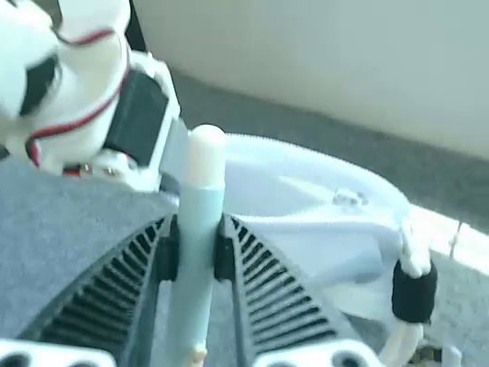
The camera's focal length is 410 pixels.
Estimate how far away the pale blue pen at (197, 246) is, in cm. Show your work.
True size ≈ 1.1 cm
Endpoints: (179, 244), (215, 248)
Apparent size = √((215 - 179)² + (248 - 244)²) = 36 px
Distance from the camera = focal length × true size / apparent size = 410 × 1.1 / 36 = 12.5 cm
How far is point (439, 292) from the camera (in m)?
0.349
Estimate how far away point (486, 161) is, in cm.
45.6
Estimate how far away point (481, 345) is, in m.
0.309
